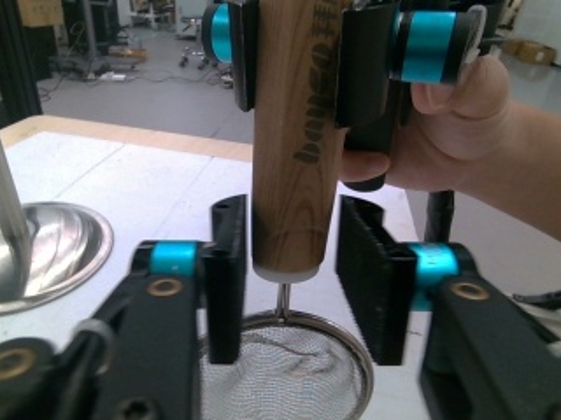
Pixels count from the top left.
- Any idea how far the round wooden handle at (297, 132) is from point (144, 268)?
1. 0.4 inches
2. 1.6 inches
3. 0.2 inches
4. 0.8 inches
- 2
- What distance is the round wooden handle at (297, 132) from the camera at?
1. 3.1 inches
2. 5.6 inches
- 1
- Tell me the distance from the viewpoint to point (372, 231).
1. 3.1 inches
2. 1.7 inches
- 1
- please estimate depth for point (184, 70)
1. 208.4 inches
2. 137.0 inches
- 2
